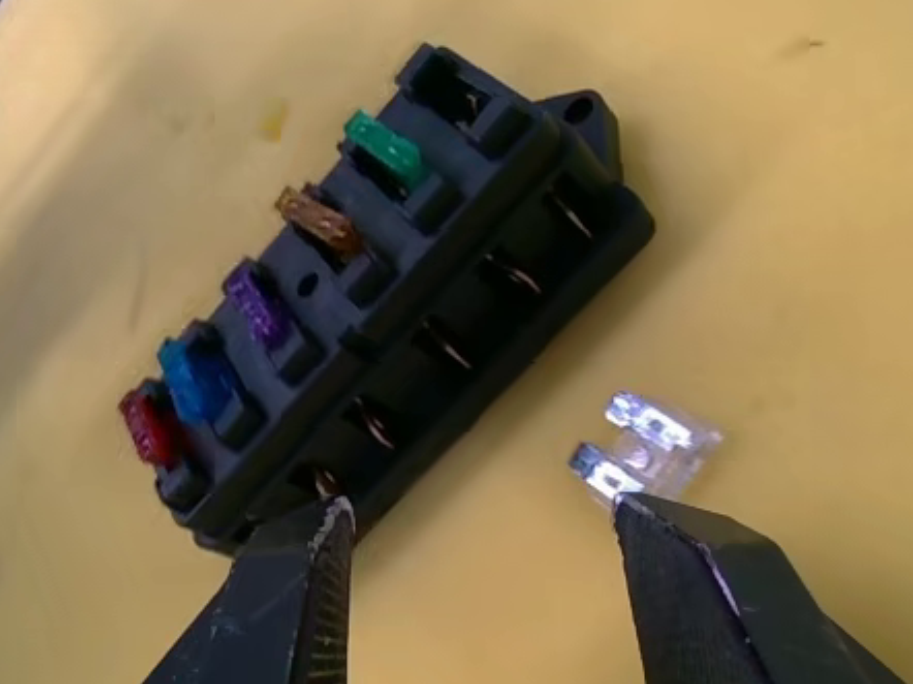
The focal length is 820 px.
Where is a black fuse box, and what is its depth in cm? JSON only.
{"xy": [484, 255], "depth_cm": 13.1}
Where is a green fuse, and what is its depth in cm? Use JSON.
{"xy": [397, 151], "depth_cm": 13.1}
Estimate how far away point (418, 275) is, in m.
0.130
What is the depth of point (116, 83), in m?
0.297
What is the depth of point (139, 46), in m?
0.294
